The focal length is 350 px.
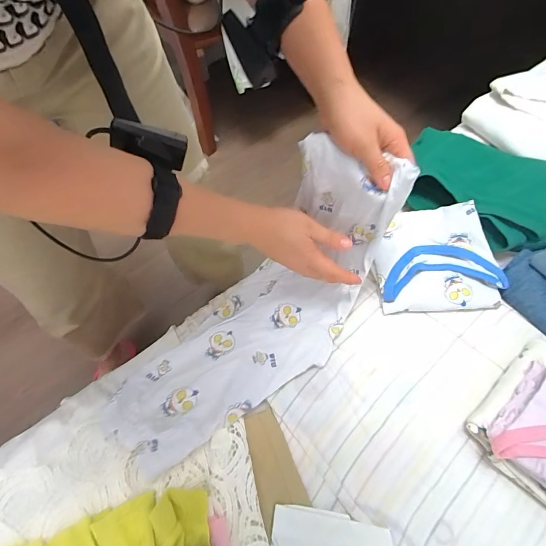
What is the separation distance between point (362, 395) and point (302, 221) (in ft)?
0.756

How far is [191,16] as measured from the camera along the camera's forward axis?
1.036m

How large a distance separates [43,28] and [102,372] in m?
0.813

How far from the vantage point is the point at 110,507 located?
38.2 centimetres

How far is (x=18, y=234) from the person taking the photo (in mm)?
468

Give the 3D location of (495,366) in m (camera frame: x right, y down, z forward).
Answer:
(0.281, 0.118, 0.440)

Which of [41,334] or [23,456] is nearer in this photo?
[23,456]

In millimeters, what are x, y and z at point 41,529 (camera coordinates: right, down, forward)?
(-252, 279, 380)

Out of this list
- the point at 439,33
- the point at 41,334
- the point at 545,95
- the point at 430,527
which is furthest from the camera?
the point at 41,334

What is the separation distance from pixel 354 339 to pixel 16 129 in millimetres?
419

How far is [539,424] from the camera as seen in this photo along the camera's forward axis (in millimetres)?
347

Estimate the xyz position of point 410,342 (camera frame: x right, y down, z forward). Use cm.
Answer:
(18.4, 9.4, 47.0)

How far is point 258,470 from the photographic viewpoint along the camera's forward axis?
0.399m

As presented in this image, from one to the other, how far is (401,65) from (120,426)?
3.718 feet

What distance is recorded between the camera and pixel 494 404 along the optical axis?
0.396 m

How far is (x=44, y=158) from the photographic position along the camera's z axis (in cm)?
24.5

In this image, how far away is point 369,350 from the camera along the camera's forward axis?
0.468 metres

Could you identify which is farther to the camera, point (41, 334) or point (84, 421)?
point (41, 334)

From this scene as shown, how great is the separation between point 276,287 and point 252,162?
1065 mm

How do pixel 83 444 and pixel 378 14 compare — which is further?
pixel 378 14

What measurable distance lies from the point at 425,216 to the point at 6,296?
1225 millimetres

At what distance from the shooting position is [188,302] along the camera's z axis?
1096 mm

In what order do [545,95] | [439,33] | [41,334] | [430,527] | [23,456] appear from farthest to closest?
[41,334]
[439,33]
[545,95]
[23,456]
[430,527]
